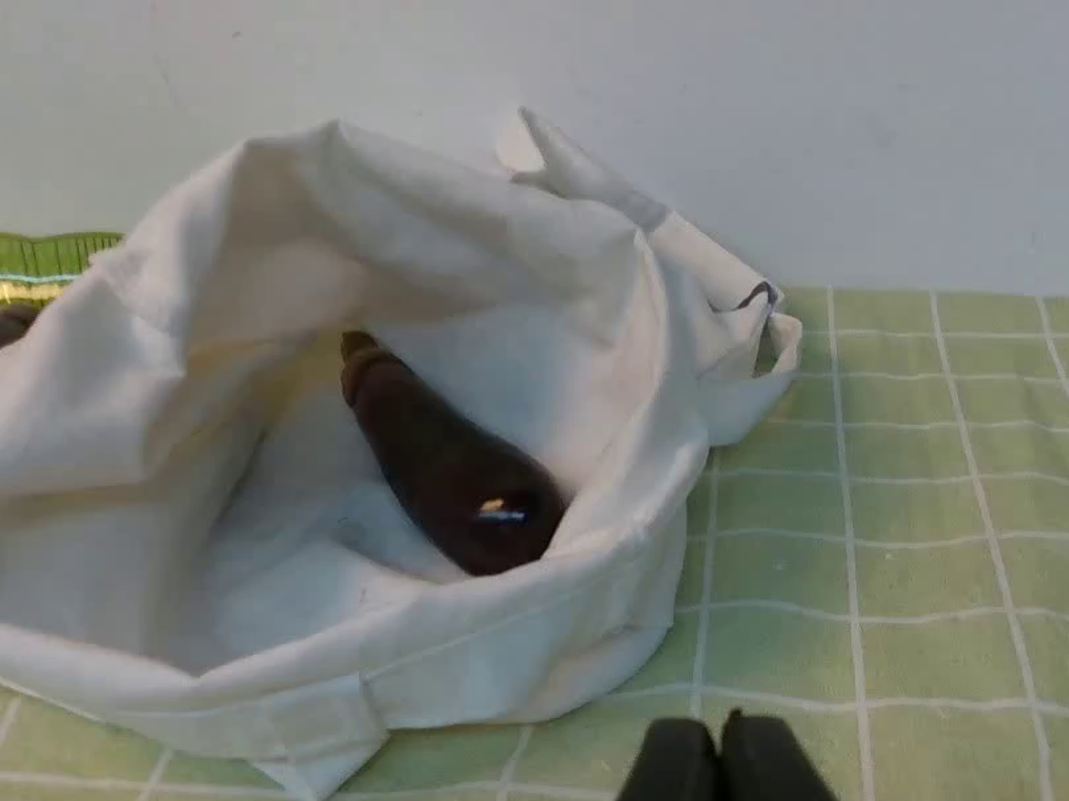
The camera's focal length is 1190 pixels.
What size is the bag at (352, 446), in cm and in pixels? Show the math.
Actual size ~ 18.5 cm
Edge pixels: (56, 303), (673, 603)
Apparent size = sqrt((673 - 56)**2 + (603 - 303)**2) = 686 px
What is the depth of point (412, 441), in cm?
38.9
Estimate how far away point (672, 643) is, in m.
0.368
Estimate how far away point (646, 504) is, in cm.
33.3
